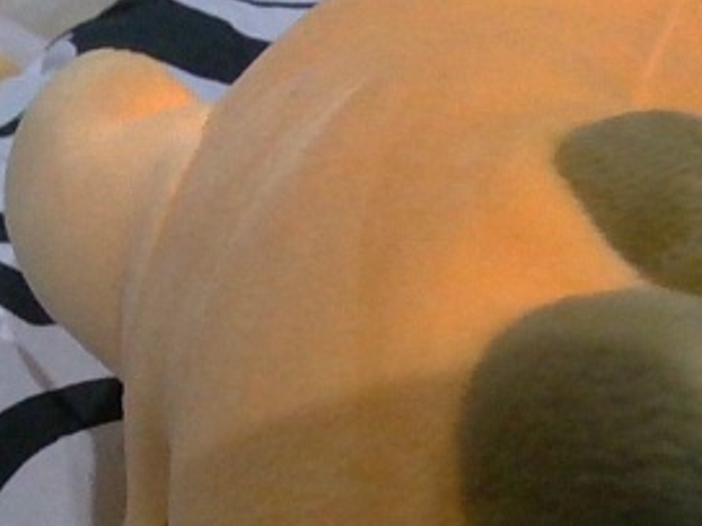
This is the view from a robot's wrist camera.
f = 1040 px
Give the depth of pixel (641,491) relative to the camera.

5.1 cm

What's the camera depth reading for pixel (457,418)?

6.1 cm

distance camera pixel (198,22)

36.9 cm

Pixel (382,418) — depth?

6.4 cm

